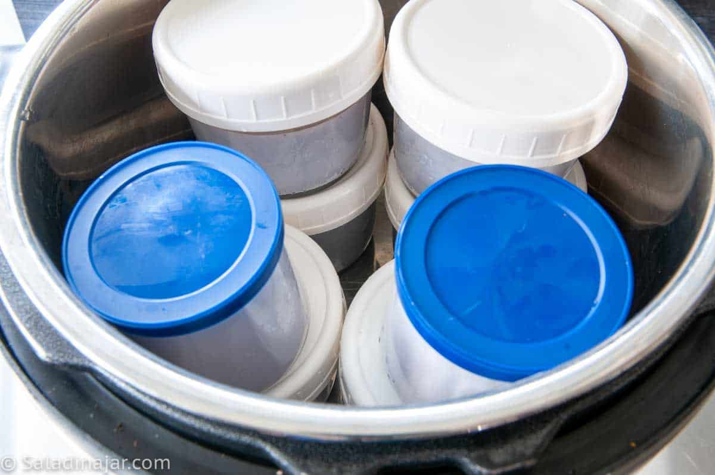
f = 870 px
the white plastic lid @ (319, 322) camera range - 14.1 in
